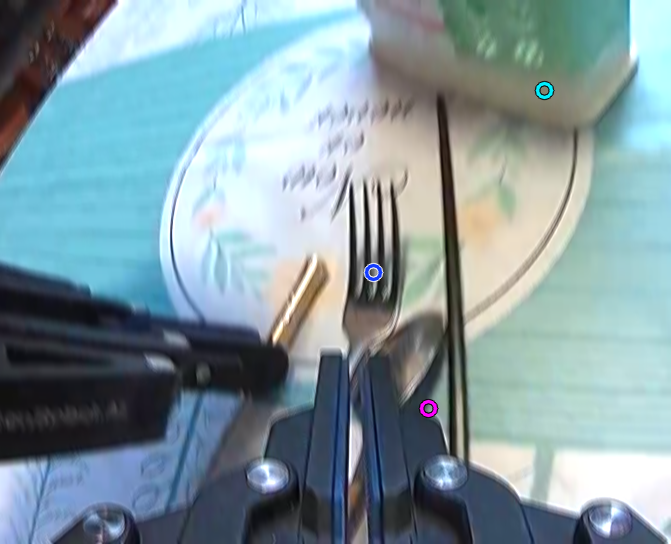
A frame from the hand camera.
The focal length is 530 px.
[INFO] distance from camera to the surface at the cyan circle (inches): 7
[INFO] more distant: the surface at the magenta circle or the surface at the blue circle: surface at the blue circle
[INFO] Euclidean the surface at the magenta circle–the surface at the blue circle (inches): 2
